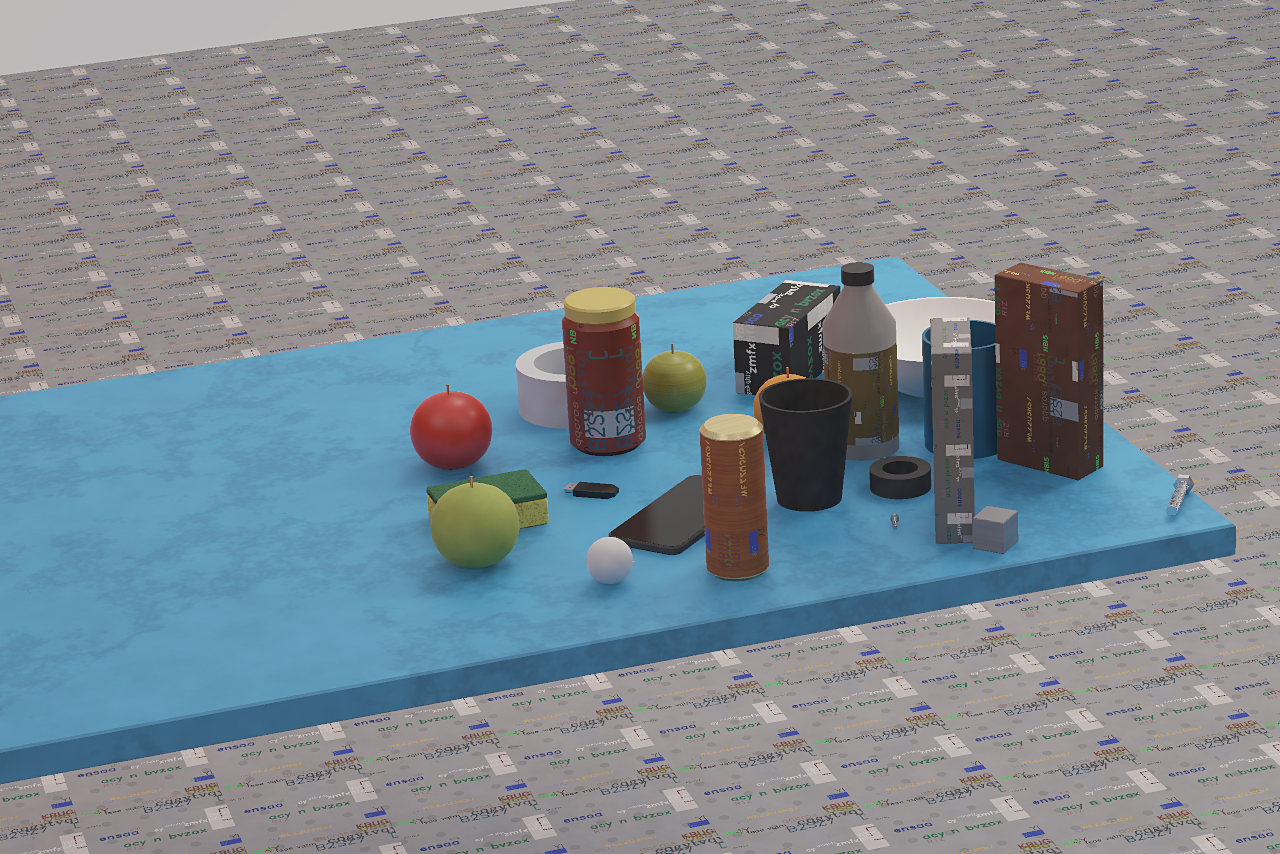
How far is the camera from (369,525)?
9.705 feet

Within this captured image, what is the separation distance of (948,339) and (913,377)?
0.989ft

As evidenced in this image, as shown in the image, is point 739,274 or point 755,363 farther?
point 739,274

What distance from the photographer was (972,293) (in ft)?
18.14

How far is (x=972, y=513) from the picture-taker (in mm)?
2840

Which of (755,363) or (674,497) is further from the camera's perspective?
(755,363)

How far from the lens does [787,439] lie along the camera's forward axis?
9.526 feet

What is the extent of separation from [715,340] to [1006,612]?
45.08 inches

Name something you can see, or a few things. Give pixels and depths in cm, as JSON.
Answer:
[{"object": "plug", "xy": [592, 490], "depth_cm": 298.6}, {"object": "box", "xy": [952, 429], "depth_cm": 281.3}]

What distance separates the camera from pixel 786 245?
5810mm

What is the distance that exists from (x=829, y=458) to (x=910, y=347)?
36.7 centimetres

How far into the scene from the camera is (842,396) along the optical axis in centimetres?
294.1

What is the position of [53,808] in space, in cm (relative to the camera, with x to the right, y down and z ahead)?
(-70.5, 45.8, 400.3)

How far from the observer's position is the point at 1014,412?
9.806ft

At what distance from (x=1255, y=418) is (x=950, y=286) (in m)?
0.77

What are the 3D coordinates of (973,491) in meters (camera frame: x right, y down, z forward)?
(0.284, 0.055, 2.833)

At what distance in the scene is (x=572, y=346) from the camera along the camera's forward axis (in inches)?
119.89

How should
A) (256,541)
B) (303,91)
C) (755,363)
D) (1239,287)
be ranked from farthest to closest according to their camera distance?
(303,91)
(1239,287)
(755,363)
(256,541)
